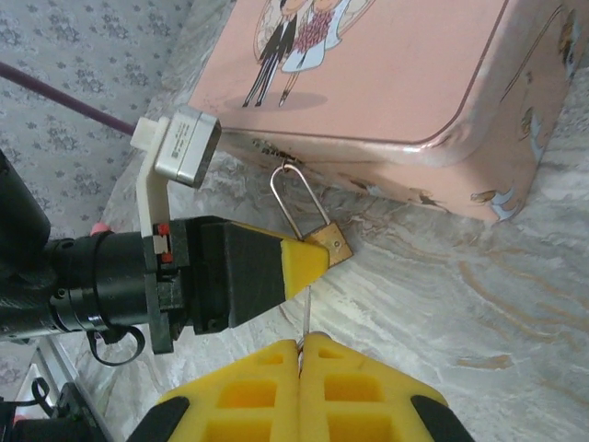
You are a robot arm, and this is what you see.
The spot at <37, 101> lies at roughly 59 cm from the camera.
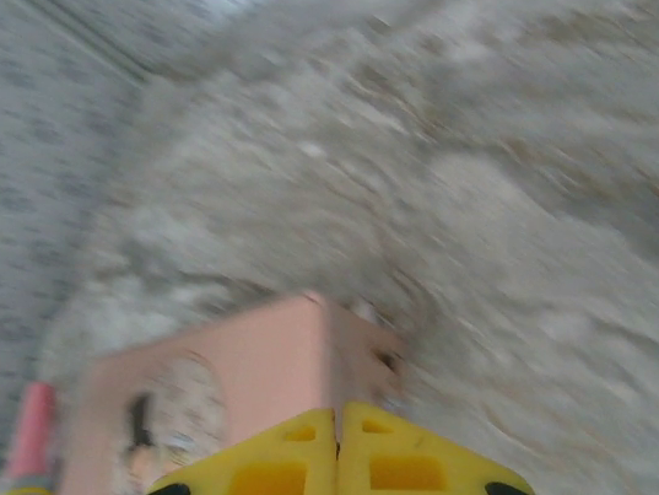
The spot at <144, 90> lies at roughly 79 cm from the camera.
